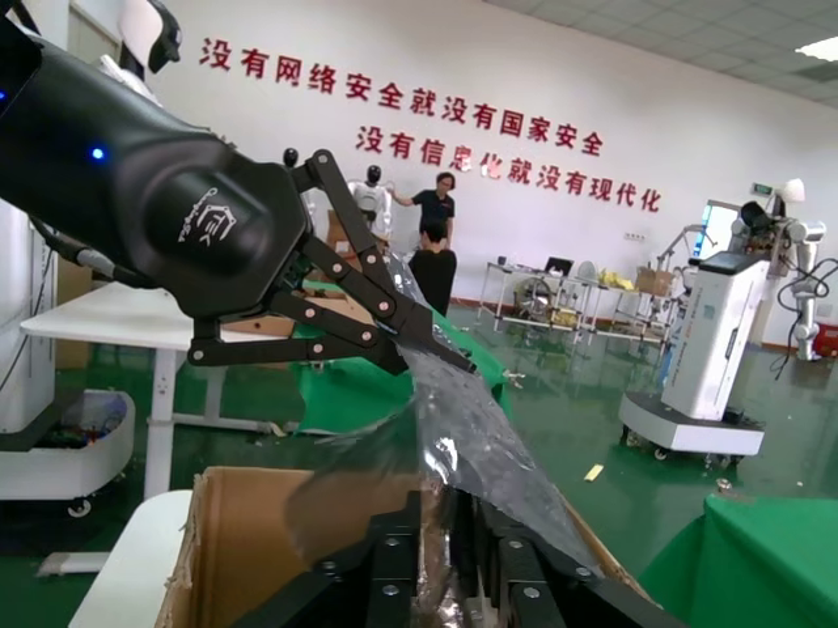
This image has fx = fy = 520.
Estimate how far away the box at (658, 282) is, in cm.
537.3
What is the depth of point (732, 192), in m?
6.055
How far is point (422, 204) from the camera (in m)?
4.981
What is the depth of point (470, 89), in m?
5.439
